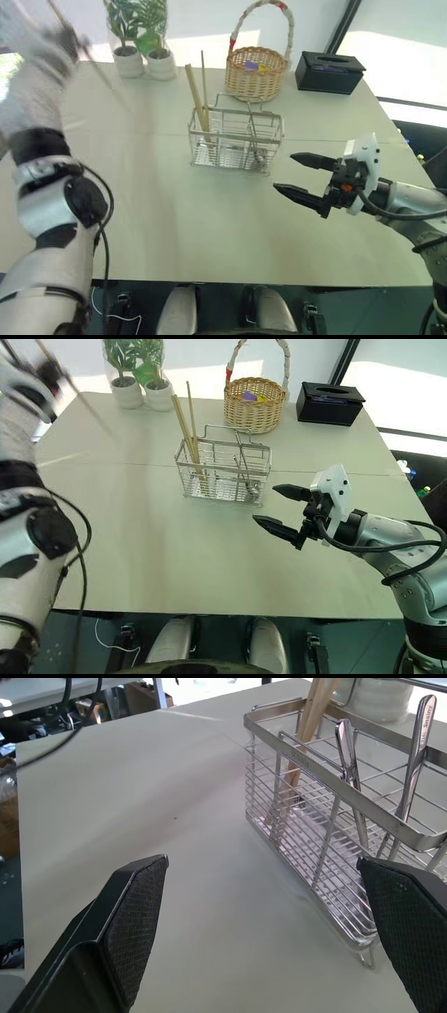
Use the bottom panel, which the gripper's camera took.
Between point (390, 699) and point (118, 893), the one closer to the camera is point (118, 893).
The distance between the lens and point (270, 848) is 32.6 cm.
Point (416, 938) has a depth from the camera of 7.0 cm.
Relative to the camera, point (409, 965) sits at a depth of 7.3 cm.
